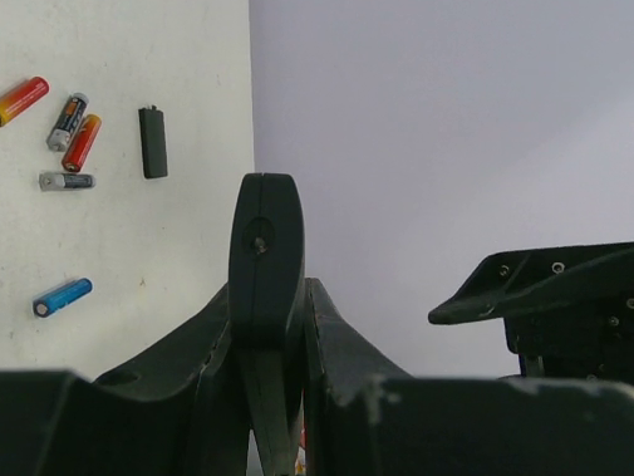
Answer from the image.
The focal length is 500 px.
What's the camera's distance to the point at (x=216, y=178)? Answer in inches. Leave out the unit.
23.3
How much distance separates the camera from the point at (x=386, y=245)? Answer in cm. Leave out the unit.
81.7
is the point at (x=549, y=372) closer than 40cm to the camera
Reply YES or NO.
YES
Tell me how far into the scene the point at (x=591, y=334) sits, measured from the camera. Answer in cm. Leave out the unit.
26.7
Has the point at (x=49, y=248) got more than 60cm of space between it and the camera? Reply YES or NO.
NO
